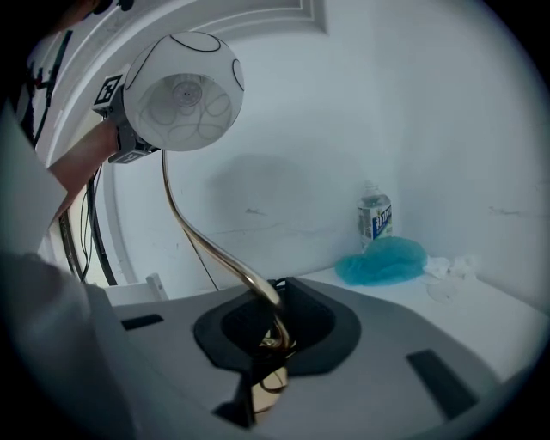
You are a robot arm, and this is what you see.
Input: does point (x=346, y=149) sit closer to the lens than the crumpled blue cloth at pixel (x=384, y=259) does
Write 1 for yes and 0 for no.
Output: 0
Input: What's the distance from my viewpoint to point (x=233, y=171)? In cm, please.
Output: 28.5 cm, roughly.
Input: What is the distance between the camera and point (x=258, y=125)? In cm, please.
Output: Maybe 27.1 cm.
